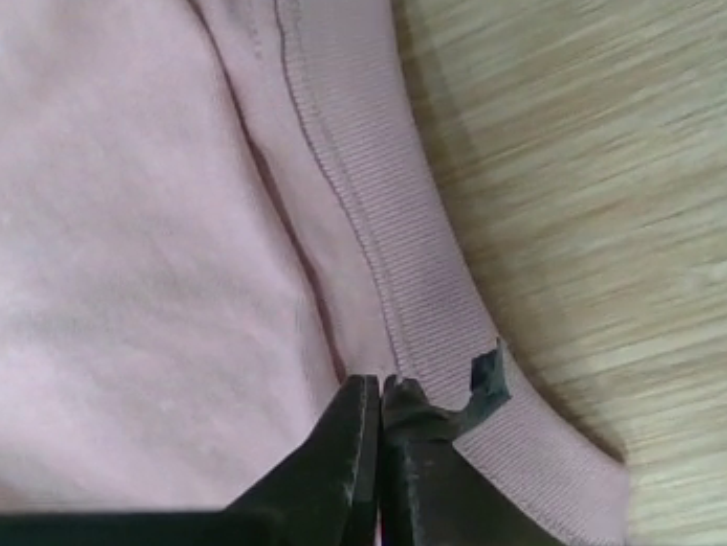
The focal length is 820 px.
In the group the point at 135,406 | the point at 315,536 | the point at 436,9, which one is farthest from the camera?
the point at 135,406

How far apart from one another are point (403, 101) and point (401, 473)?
0.081 metres

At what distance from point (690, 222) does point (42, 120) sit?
133 mm

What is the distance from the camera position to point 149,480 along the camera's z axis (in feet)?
0.661

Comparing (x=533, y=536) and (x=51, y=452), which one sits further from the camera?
(x=51, y=452)

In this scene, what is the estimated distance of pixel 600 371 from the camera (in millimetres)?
163

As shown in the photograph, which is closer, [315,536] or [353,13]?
[315,536]

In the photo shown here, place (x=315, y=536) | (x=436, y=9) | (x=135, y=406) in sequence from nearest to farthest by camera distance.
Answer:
(x=315, y=536)
(x=436, y=9)
(x=135, y=406)

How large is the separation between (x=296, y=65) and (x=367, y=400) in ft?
0.220

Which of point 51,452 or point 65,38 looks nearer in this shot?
point 65,38

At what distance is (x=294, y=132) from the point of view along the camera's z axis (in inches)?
6.38

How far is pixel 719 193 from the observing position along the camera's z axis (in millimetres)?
146

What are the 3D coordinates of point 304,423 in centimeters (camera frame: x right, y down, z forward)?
(-1.3, 3.4, 18.4)

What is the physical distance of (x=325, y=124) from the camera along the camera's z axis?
159mm

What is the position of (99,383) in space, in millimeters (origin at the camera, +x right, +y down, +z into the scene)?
(-62, 26, 196)

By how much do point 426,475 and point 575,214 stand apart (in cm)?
7.6

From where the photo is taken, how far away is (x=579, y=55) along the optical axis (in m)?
0.147

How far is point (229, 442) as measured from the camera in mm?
192

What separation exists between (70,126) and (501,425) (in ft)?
0.361

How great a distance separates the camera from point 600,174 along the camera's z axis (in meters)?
0.152

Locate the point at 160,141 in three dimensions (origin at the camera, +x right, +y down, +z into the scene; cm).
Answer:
(-4.2, -2.7, 17.3)

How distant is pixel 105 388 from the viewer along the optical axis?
196mm

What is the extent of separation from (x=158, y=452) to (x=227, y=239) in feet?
0.194
